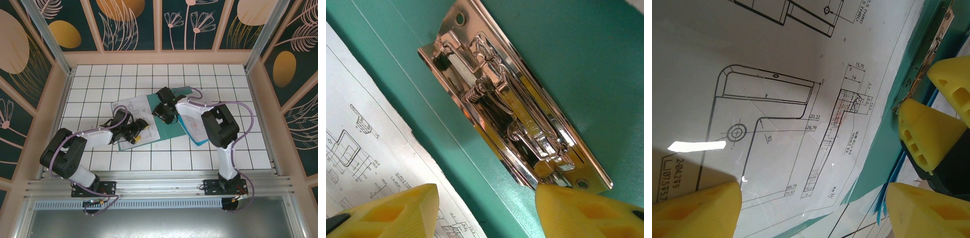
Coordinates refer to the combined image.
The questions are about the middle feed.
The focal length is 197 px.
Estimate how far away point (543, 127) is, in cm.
8.2
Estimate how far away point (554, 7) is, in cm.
6.7
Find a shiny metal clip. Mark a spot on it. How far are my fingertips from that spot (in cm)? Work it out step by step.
Where the fingertips would meet: pixel (489, 193), depth ≈ 9.3 cm
Shiny metal clip: pixel (509, 104), depth ≈ 8.4 cm
Ahead = object depth − fingertip depth = 8.4 − 9.3 = -0.9 cm
Right of the fingertips ≈ 0.9 cm
Down from the fingertips ≈ -4.2 cm
Total distance = √(ahead² + right² + down²) = √((-0.9)² + 0.9² + (-4.2)²) = 4.4 cm
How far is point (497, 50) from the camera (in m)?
0.08
